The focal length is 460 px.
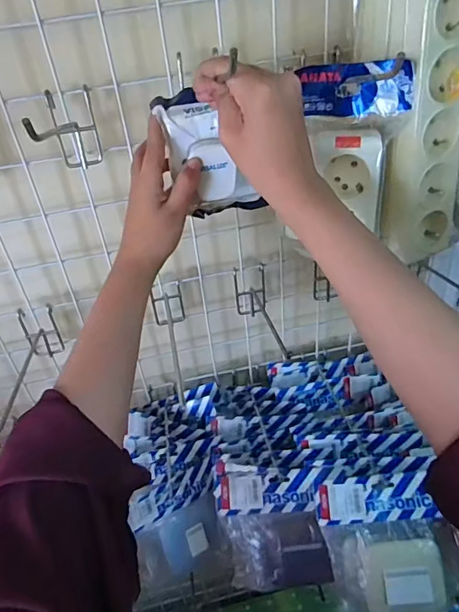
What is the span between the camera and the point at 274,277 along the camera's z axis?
2.062 feet

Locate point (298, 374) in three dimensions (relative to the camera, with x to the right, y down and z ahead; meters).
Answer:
(0.103, 0.102, 0.695)

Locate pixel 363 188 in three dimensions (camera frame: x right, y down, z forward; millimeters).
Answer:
(115, -101, 393)

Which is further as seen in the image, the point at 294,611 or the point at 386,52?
the point at 294,611

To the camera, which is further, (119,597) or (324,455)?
(324,455)

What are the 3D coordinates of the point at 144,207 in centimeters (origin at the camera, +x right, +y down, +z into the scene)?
(-7.2, -8.4, 38.5)

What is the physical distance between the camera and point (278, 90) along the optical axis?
295 millimetres

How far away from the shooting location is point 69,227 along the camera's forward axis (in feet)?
1.735

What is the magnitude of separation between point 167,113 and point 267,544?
0.470 m

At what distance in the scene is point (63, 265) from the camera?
21.07 inches

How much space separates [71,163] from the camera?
0.462 m

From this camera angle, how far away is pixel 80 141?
447 mm

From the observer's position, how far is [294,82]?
0.986 feet

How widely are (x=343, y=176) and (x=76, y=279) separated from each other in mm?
335

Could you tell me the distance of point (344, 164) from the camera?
1.294ft

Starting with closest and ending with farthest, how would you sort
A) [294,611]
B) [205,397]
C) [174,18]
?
1. [174,18]
2. [205,397]
3. [294,611]

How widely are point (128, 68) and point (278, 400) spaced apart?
1.507ft

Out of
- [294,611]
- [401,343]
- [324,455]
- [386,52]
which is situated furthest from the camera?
[294,611]

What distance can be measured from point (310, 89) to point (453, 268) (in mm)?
371

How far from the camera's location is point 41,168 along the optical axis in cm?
48.3

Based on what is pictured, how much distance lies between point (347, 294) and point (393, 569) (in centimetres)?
34.1

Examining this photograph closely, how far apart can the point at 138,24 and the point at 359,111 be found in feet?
0.745
